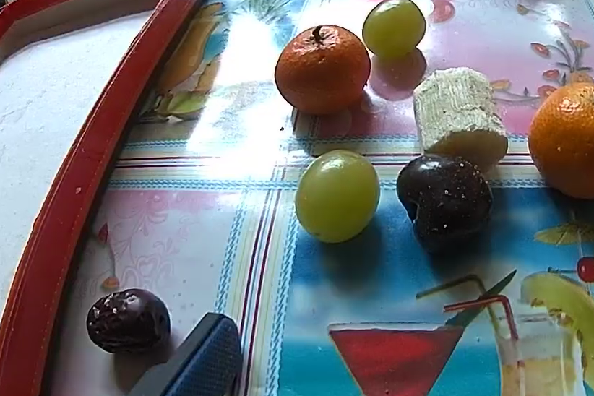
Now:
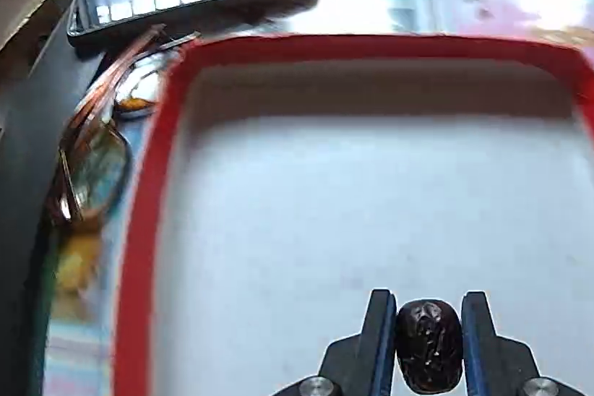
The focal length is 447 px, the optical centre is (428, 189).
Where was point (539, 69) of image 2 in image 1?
out of view
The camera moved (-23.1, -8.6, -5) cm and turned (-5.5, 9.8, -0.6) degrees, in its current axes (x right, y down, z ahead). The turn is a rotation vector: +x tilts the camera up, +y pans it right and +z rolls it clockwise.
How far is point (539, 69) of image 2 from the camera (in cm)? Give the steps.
Match in image 1: out of view, so can't triangulate
Depth ~ 21.6 cm
